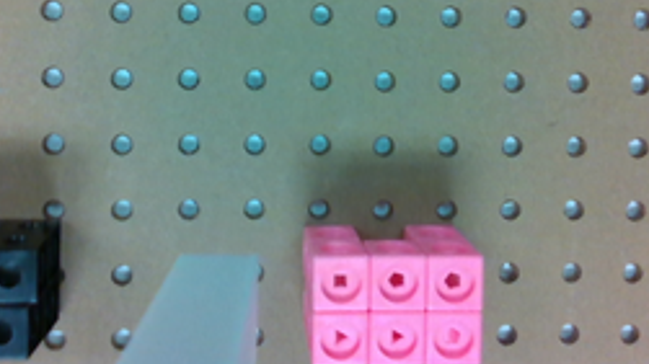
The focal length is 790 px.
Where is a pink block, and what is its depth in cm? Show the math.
Position in the image: (396, 262)
Opposite edges: (395, 241), (395, 311)
Span in pixels = 311 - 241 = 70 px
Real span ~ 2.4 cm
Distance from the camera = focal length * real span / span in pixels = 790 * 2.4 / 70 = 27.1 cm
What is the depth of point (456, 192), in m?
0.313
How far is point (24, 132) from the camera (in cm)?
30.0
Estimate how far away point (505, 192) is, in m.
0.314
